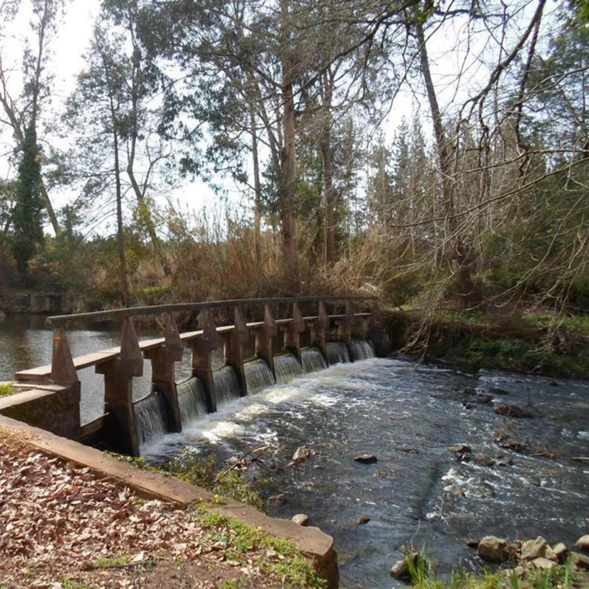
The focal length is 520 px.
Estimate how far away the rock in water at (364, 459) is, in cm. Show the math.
Opposite edges: (353, 458), (377, 459)
Real size ≈ 32.0 cm
Size in the image = √((377 − 353)² + (459 − 458)²) = 24 px
Depth = focal length × real size / size in the image = 520 × 32.0 / 24 = 693.3 cm
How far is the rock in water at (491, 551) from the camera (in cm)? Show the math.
Opposite edges: (477, 549), (509, 549)
Real size ≈ 28.5 cm
Size in the image = 509 − 477 = 32 px
Depth = focal length × real size / size in the image = 520 × 28.5 / 32 = 463.1 cm
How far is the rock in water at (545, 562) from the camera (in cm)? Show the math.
Opposite edges: (532, 560), (557, 565)
Real size ≈ 19.0 cm
Size in the image = √((557 − 532)² + (565 − 560)²) = 25 px
Depth = focal length × real size / size in the image = 520 × 19.0 / 25 = 395.2 cm
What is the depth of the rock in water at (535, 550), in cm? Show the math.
Opposite edges: (520, 548), (546, 548)
Real size ≈ 22.1 cm
Size in the image = 546 − 520 = 26 px
Depth = focal length × real size / size in the image = 520 × 22.1 / 26 = 442.0 cm
